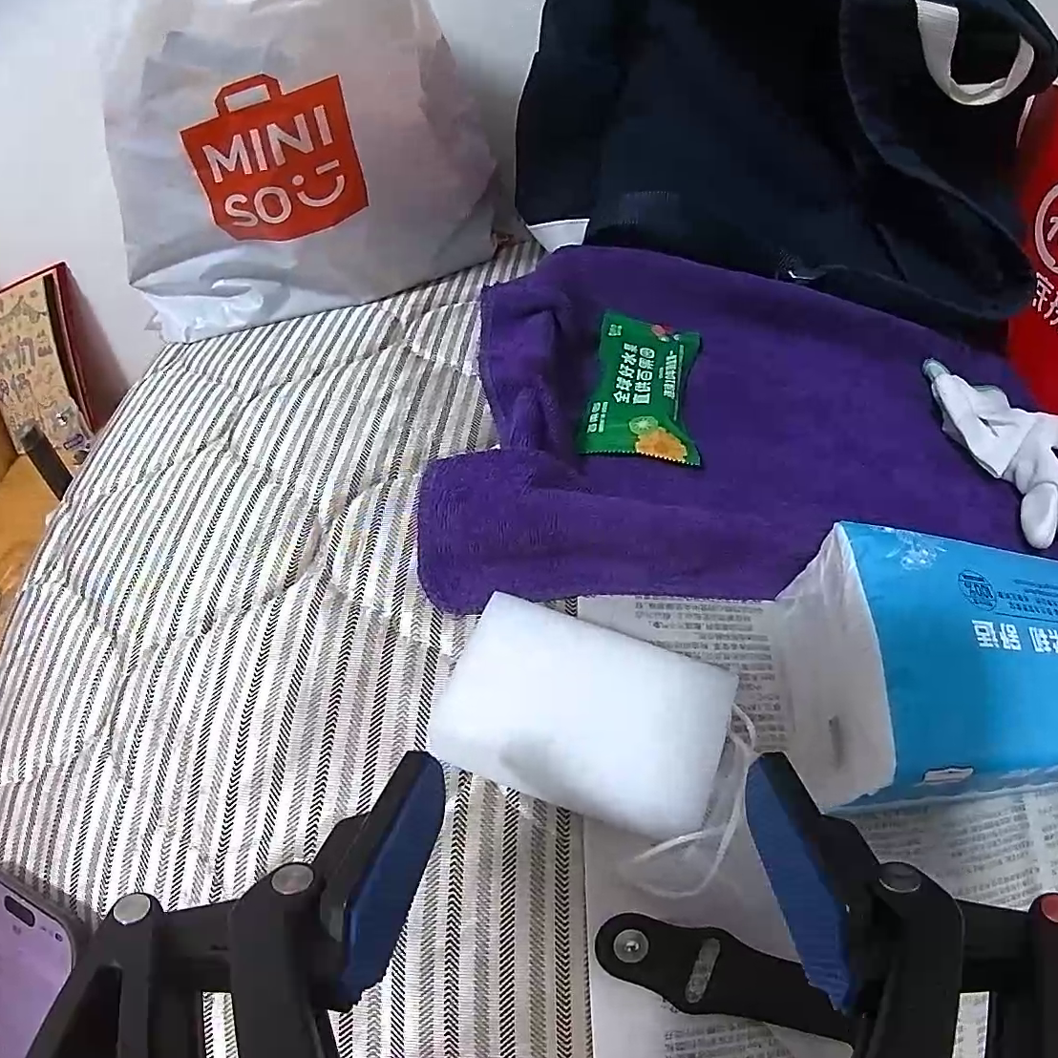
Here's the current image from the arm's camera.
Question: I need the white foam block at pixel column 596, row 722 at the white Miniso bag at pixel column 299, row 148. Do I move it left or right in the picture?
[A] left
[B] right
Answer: A

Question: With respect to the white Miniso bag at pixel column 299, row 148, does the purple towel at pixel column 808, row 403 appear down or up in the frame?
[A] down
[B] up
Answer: A

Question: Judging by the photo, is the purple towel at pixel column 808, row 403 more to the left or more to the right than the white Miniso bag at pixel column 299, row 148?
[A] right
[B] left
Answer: A

